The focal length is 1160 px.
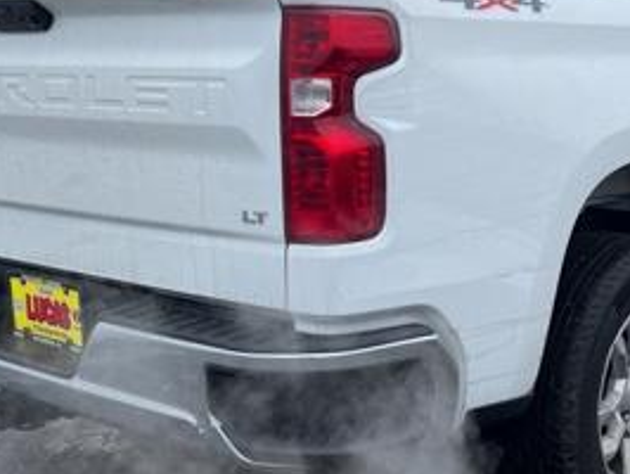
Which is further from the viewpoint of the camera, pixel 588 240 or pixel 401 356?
pixel 588 240

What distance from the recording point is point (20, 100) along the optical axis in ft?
9.73

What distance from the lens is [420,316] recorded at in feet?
8.17

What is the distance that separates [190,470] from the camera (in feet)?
12.6

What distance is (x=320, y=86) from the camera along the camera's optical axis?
7.63ft

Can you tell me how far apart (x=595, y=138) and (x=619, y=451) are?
878 mm

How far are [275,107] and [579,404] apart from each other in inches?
43.6

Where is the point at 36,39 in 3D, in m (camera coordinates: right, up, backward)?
(-0.67, 0.49, -2.91)

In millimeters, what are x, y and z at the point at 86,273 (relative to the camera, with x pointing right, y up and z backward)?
(-538, -84, -2861)

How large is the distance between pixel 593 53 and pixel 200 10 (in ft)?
3.30

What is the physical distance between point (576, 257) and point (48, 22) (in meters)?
1.46

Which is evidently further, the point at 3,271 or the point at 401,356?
the point at 3,271

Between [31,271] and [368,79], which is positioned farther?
[31,271]

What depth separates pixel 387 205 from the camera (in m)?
2.38

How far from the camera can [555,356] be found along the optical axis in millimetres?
2886

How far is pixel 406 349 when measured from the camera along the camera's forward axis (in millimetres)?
2438

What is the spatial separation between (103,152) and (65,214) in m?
0.25

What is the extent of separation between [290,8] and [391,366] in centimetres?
76

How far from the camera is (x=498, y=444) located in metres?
3.17

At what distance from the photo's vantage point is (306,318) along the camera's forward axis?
239 cm

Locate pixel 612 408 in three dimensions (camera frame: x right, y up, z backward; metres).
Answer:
(0.79, -0.46, -3.06)
